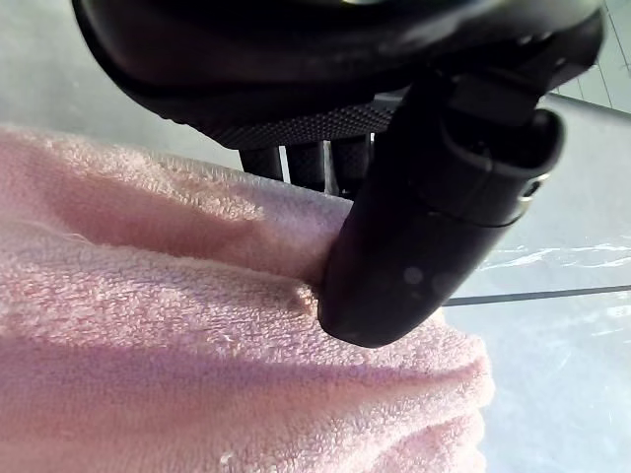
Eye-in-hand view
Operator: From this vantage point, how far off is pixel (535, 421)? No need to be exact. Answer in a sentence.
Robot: I'd estimate 25 centimetres.
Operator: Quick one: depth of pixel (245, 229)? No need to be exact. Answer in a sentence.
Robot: Pixel (245, 229) sits about 9 centimetres away.
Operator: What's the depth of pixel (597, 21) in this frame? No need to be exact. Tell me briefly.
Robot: Roughly 4 centimetres from the viewpoint.
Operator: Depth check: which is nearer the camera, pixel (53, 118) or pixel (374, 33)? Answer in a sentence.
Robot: The closer one is pixel (374, 33).
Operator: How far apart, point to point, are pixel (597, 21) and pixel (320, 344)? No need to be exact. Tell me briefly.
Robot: ~9 centimetres
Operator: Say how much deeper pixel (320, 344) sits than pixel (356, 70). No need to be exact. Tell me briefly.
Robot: About 4 centimetres further away.
